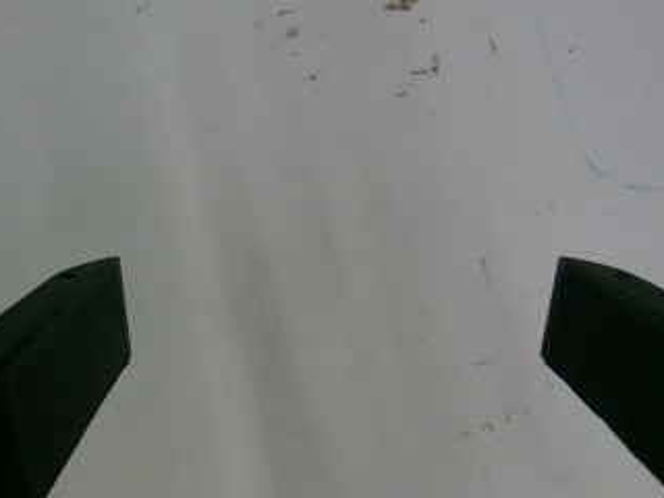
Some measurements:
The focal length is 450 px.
camera depth of point 542,189 = 216mm
farthest of point 619,21 and point 38,312 = point 619,21
point 384,337 camera distance = 200mm
